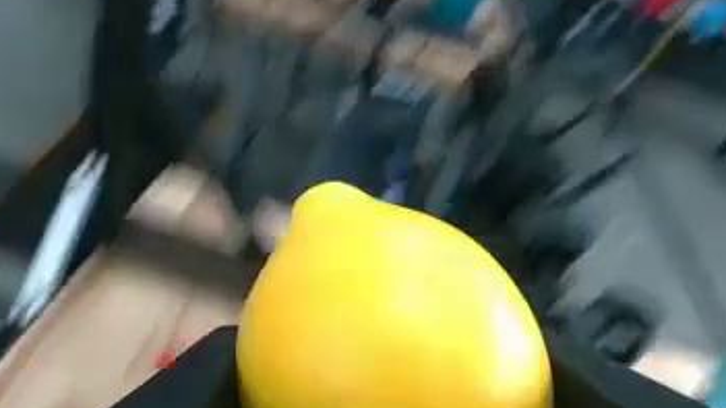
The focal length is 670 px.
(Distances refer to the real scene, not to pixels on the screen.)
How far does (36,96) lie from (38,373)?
7.549ft

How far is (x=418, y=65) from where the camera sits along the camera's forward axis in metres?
1.588

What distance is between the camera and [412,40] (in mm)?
1653

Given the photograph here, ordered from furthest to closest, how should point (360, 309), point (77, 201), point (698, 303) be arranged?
1. point (698, 303)
2. point (77, 201)
3. point (360, 309)

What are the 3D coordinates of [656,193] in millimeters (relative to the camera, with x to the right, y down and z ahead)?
(1519, -50, 3554)

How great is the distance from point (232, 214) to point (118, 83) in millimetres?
156

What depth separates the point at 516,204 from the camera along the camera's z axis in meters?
0.509

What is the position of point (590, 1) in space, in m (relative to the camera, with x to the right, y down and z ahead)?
(1.321, -1.176, 4.041)

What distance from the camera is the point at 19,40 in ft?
9.455

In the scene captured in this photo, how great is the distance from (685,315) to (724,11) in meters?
2.086

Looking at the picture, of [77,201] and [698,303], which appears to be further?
[698,303]

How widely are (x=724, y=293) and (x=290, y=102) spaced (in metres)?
2.009

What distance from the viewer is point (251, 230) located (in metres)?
0.658

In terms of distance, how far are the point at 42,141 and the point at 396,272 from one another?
2.511m

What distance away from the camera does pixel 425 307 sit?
0.085m

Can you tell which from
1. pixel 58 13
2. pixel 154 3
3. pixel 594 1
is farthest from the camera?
pixel 594 1

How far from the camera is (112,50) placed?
57.4 centimetres

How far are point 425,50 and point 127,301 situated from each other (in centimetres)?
116.0

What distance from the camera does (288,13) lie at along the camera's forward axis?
1.564m

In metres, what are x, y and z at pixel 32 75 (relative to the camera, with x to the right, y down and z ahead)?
(-1.330, -0.513, 2.673)

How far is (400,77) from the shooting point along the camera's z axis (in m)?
1.595

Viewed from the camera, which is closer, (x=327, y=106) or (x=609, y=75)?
(x=327, y=106)

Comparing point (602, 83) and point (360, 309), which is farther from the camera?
point (602, 83)
